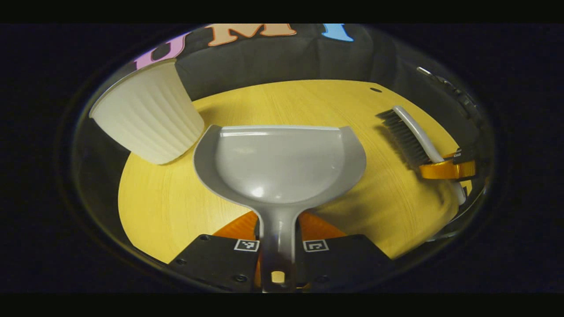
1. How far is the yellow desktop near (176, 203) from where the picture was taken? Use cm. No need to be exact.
15 cm
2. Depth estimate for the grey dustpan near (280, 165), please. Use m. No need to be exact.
0.17 m
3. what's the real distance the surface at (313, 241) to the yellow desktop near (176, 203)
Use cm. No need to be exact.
19 cm
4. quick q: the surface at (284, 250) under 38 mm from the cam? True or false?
false
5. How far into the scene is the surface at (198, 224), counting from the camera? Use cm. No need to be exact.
13 cm
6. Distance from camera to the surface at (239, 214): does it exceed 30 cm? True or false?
false
